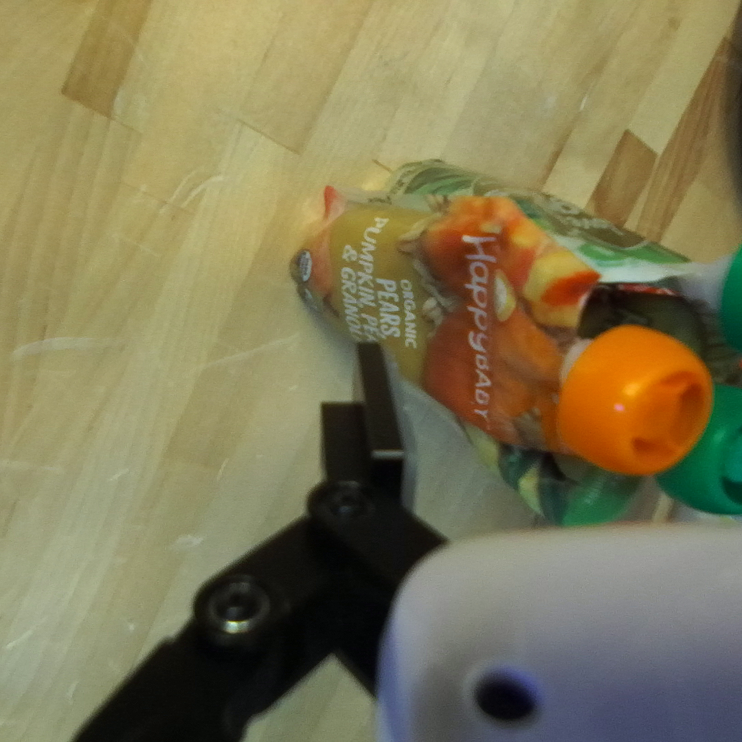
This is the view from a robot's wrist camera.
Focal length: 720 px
The real width of the orange cap is roughly 0.03 meters.
The orange cap appears at a camera distance of 0.15 meters.
